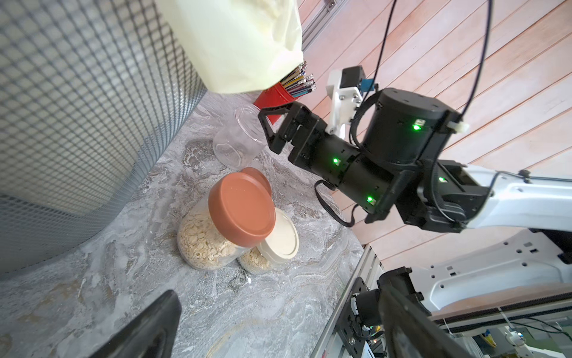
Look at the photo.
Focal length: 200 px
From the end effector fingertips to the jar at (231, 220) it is 116 mm.
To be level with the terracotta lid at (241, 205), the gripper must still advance 122 mm.
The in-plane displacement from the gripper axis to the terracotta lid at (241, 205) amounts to 43 mm left and 31 mm down.
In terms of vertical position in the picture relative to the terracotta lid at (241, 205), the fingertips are further down.
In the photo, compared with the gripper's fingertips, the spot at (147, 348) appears lower.
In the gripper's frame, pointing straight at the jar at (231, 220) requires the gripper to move down.
